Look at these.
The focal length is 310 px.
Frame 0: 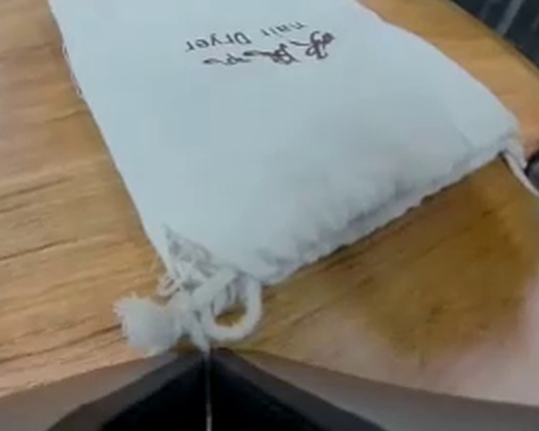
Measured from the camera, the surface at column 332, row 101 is 18.5 centimeters away.
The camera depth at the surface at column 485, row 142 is 19.2 centimeters.
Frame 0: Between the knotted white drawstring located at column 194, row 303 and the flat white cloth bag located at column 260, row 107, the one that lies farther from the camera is the flat white cloth bag.
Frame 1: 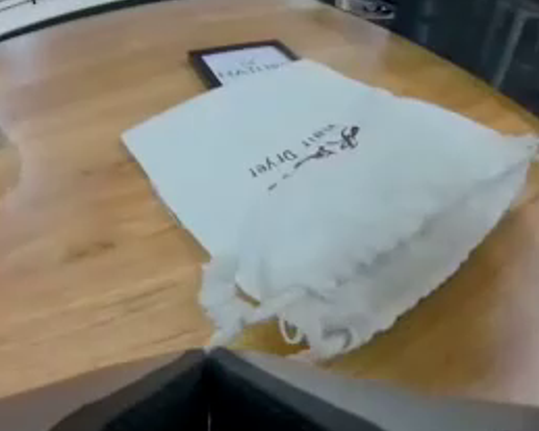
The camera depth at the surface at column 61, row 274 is 19.5 centimeters.
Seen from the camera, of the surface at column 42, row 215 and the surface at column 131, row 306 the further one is the surface at column 42, row 215.
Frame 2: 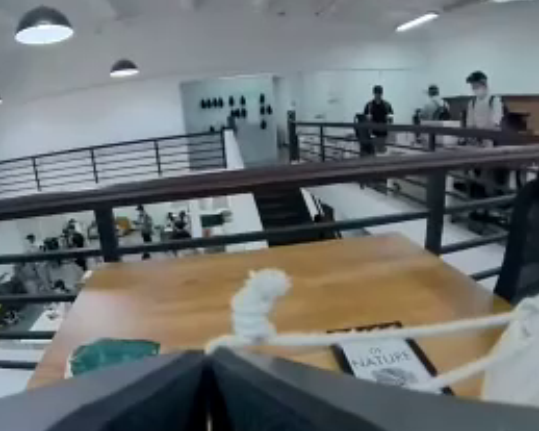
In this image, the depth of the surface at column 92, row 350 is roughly 41.0 centimeters.
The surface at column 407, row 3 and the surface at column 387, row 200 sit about 492.8 centimeters from each other.
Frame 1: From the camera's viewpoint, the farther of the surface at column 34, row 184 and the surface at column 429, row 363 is the surface at column 34, row 184.
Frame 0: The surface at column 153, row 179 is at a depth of 13.2 centimeters.
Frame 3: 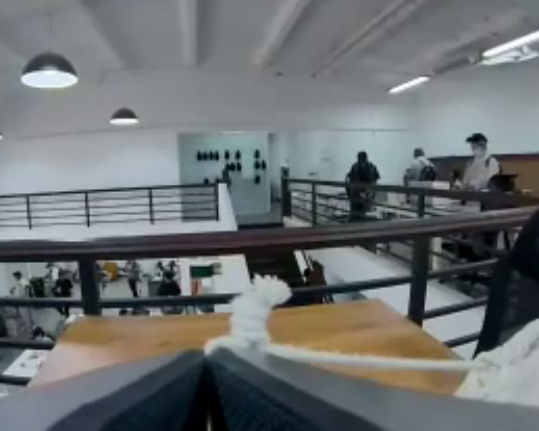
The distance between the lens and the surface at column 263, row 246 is 106.8 centimeters.
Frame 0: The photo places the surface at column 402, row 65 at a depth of 22.2 centimeters.
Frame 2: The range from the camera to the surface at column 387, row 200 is 399.1 centimeters.
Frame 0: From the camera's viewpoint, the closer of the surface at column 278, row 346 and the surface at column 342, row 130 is the surface at column 278, row 346.
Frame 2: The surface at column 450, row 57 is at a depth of 620.2 centimeters.
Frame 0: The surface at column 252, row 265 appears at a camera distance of 12.1 centimeters.
